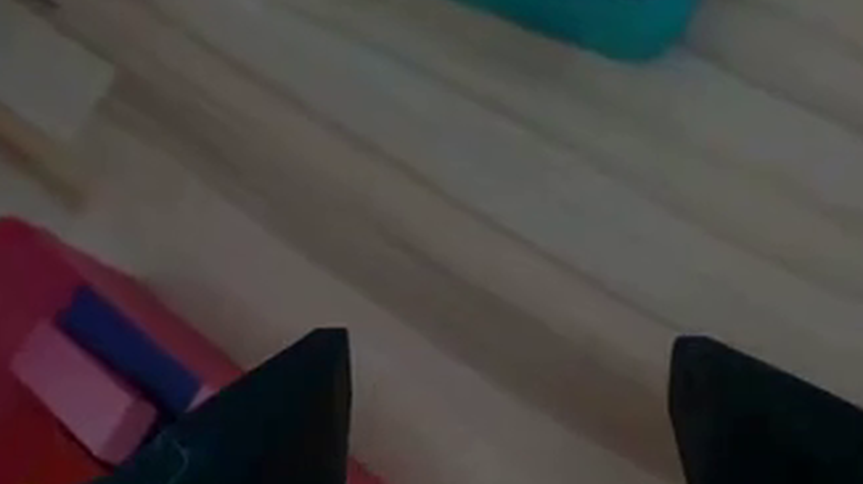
best vertical move in the frame to get closer to the pink block located at (99, 408): down
In image coordinates, the gripper lies on the following side of the blue block located at (99, 329): right.
The pink block located at (99, 408) is the target; the vertical direction the blue block located at (99, 329) needs to travel in the image is down.
